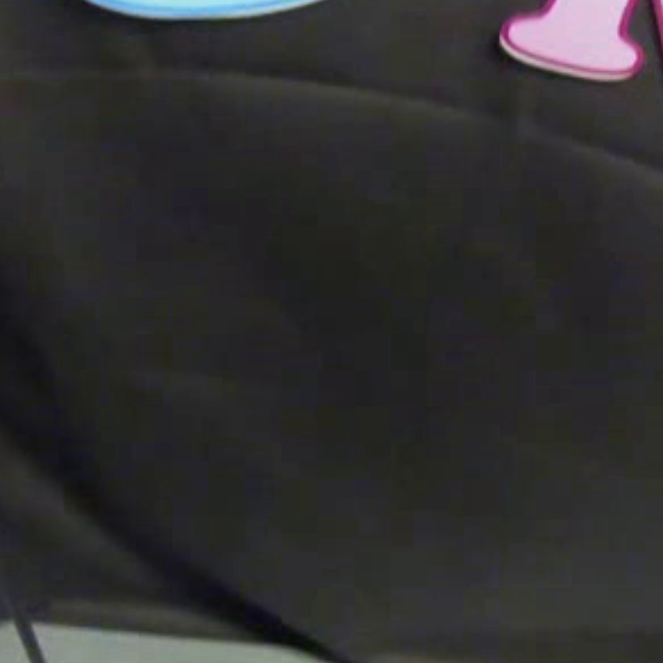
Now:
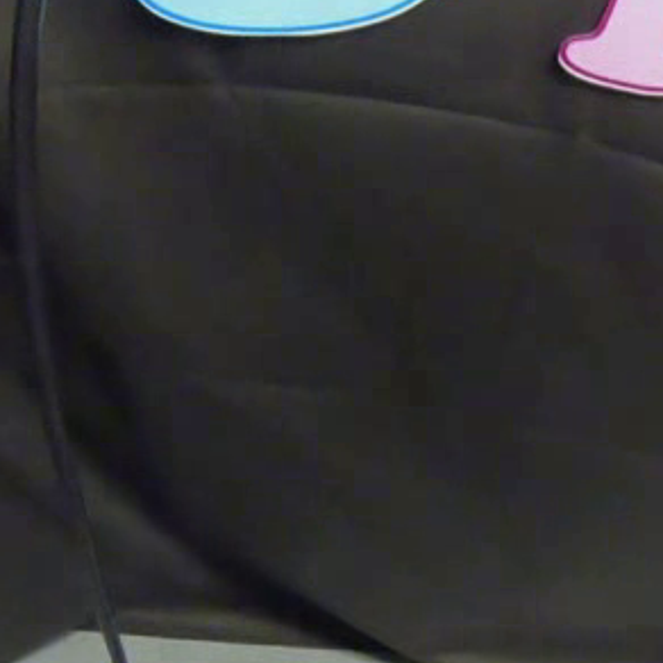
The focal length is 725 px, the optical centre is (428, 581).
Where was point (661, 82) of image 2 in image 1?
[610, 65]
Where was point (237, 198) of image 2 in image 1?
[163, 183]
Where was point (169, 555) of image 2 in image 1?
[100, 547]
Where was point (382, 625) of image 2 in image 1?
[316, 623]
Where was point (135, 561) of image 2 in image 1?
[66, 553]
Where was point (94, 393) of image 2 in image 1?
[21, 383]
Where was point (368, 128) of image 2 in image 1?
[299, 110]
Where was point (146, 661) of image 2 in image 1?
[75, 656]
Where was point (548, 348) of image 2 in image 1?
[482, 343]
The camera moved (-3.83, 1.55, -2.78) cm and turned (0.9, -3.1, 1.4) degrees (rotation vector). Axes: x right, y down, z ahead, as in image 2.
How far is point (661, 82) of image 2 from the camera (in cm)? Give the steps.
Match in image 1: (610, 65)
Lens distortion: too large to triangulate
Depth by eye ≈ 43.0 cm
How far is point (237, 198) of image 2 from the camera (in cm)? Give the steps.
Match in image 1: (163, 183)
Lens distortion: too large to triangulate
Depth by eye ≈ 56.1 cm
